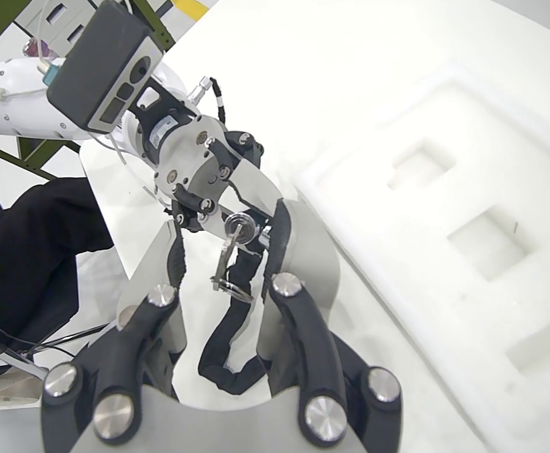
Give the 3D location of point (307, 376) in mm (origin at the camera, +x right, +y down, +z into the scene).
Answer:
(7, 35, 66)

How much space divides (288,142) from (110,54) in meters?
0.262

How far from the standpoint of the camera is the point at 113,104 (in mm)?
153

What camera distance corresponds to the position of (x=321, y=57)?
0.394 m

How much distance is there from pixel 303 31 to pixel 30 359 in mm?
994

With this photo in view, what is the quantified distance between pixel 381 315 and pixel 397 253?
68 mm

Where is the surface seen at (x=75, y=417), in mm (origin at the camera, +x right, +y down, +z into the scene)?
(-45, 44, 55)

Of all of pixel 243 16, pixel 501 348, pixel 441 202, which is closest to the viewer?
pixel 501 348

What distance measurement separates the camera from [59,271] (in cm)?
60.4

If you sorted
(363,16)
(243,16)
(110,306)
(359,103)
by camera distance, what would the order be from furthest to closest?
1. (110,306)
2. (243,16)
3. (363,16)
4. (359,103)

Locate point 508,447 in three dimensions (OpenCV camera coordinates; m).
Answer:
(0.174, 0.163, 0.212)

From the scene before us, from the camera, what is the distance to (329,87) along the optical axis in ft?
1.241

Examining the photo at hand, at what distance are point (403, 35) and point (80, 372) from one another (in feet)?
1.515

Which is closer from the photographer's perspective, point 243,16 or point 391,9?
point 391,9

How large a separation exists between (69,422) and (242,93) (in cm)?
44.3

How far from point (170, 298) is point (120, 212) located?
434 mm

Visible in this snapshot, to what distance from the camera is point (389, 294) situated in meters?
0.264

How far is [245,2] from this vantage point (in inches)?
18.67

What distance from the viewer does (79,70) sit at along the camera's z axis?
13.7cm

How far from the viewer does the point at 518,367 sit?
0.231 metres

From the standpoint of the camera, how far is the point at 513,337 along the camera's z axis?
23.6 cm

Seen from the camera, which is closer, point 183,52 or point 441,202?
point 441,202

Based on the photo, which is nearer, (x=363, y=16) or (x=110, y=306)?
(x=363, y=16)
